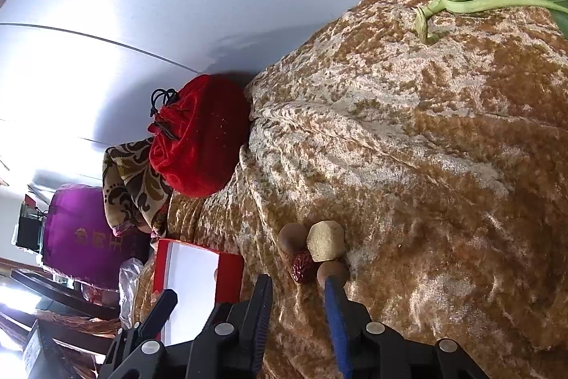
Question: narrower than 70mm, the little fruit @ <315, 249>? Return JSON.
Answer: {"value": true}

